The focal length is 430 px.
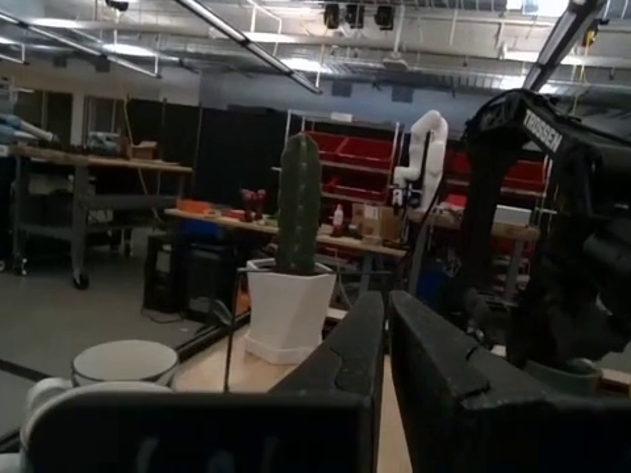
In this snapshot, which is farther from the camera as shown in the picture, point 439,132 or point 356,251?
point 356,251

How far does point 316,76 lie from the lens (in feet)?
16.327

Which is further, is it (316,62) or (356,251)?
(316,62)

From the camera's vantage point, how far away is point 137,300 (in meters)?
3.350

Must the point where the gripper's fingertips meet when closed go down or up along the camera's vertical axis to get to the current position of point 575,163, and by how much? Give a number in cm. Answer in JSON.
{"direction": "up", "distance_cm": 9.2}

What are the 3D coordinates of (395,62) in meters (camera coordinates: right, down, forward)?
(0.855, -1.861, 4.493)

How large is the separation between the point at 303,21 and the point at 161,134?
185.5 cm

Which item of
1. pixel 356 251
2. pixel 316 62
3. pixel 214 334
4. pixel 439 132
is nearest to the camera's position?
pixel 214 334

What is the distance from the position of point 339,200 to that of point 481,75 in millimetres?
2163

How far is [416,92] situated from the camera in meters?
4.744

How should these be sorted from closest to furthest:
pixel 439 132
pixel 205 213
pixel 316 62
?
pixel 439 132
pixel 205 213
pixel 316 62

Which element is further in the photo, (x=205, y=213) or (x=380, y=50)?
(x=380, y=50)

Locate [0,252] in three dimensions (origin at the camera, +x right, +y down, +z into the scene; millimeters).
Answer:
(-2561, 135, 3686)

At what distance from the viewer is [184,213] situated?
11.130 feet

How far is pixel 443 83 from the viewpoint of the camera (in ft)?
15.181

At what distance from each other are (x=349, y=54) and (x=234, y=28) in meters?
1.208

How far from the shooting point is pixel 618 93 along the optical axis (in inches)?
156.40

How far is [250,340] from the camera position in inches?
26.49

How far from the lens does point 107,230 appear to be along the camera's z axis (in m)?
3.940

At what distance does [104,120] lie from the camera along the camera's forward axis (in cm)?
470.3

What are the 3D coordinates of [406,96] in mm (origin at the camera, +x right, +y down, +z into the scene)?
(1044, -1591, 4770)

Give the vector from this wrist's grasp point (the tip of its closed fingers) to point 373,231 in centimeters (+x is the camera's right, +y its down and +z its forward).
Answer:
(41.6, -5.4, 300.9)

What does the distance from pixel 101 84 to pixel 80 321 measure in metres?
3.389

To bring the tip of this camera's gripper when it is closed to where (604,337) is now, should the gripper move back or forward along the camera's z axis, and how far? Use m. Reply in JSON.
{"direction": "forward", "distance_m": 0.278}

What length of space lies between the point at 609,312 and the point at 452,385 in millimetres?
405

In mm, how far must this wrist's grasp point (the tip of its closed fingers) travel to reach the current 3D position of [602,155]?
373

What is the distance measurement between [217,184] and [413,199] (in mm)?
2296
